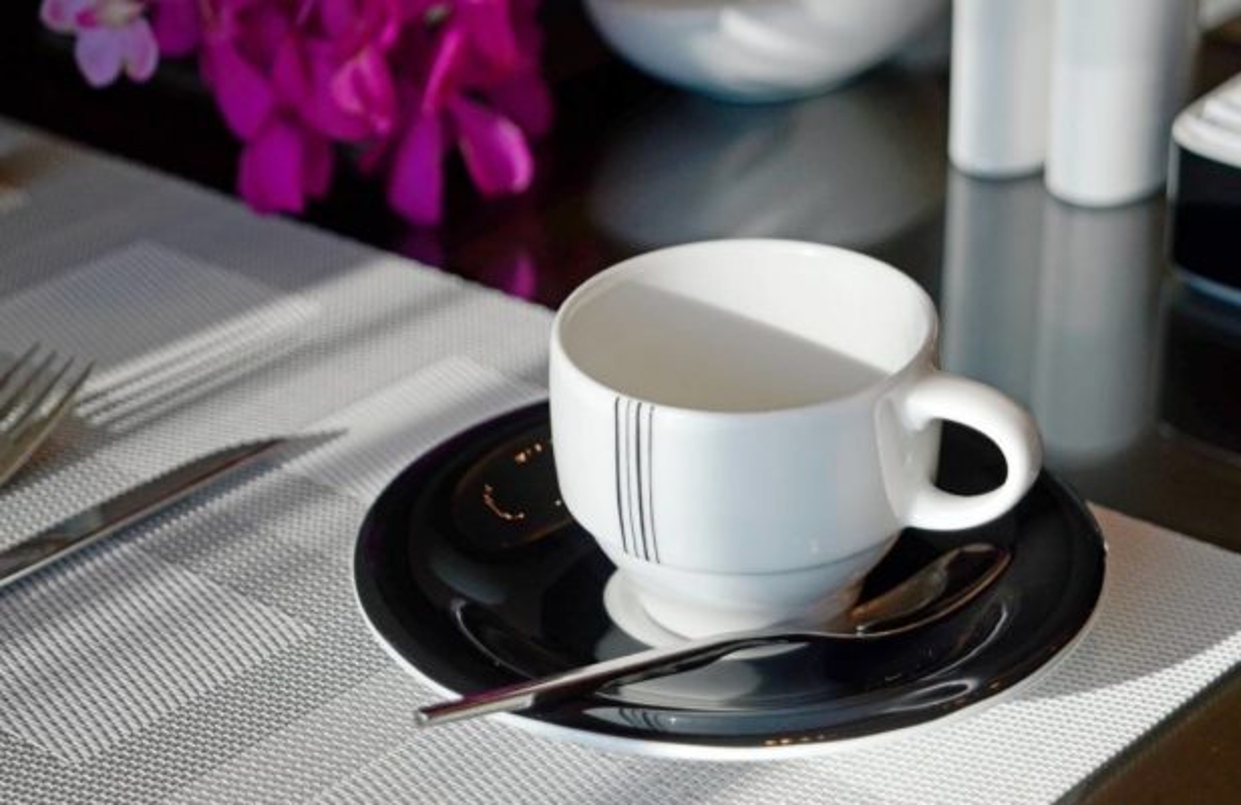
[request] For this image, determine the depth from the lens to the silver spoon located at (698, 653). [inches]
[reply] 25 in
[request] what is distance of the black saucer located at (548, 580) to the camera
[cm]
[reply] 68 cm
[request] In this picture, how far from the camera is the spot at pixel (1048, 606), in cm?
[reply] 64 cm
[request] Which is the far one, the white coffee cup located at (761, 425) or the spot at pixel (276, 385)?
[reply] the spot at pixel (276, 385)
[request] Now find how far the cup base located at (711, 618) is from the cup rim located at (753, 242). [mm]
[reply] 87 mm
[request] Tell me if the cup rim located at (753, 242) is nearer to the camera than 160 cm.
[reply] yes
